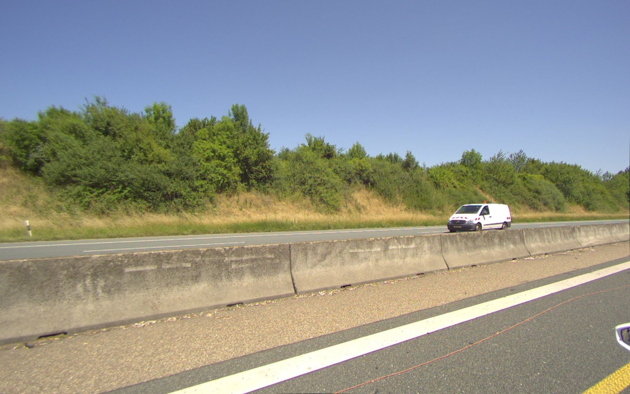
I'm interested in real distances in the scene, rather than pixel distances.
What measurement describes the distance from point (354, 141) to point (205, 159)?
89.1ft

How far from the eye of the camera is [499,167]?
59.7 m

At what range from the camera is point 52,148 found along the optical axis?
2255cm

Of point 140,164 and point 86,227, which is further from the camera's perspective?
point 140,164

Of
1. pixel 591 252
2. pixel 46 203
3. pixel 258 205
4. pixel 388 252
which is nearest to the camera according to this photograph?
pixel 388 252

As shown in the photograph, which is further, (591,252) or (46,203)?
(46,203)

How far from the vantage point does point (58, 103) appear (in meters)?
33.8

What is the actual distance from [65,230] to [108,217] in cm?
374

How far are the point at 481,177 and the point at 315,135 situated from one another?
3071 centimetres

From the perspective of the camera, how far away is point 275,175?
3184cm

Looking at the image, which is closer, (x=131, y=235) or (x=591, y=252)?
(x=591, y=252)

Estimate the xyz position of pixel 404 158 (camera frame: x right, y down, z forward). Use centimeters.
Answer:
(1212, -553, 4523)

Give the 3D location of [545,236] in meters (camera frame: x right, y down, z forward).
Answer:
(7.57, 1.19, 10.71)

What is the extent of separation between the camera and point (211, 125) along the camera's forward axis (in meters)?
39.3

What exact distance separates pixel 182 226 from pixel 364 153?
34528mm

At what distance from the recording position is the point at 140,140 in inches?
978

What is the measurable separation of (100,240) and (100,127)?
13264 mm

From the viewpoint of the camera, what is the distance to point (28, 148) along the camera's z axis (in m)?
22.3

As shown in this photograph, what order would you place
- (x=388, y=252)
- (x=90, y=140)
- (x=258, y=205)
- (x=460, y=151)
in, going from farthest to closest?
(x=460, y=151) → (x=258, y=205) → (x=90, y=140) → (x=388, y=252)

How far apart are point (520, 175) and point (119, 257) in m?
71.5

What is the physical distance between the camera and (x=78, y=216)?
19.6m

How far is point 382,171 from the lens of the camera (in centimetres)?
4165

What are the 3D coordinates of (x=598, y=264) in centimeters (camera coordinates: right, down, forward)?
(678, 152, 780)
